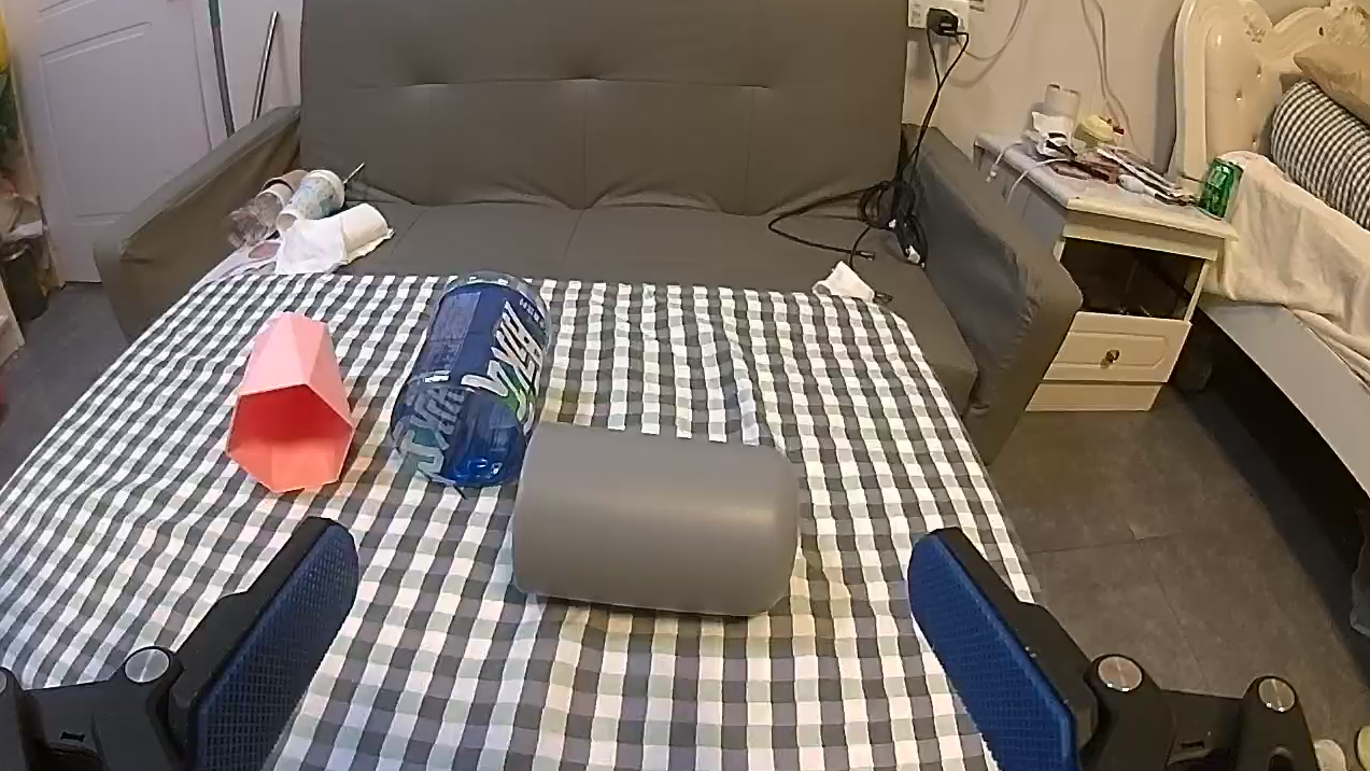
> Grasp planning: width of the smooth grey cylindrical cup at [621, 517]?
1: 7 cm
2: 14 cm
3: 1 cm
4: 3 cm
1
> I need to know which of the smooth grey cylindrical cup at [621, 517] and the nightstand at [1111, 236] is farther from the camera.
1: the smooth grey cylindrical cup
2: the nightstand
2
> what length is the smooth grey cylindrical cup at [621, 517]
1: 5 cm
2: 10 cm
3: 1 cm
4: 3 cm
2
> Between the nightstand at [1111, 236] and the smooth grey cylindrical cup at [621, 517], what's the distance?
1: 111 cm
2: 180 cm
1
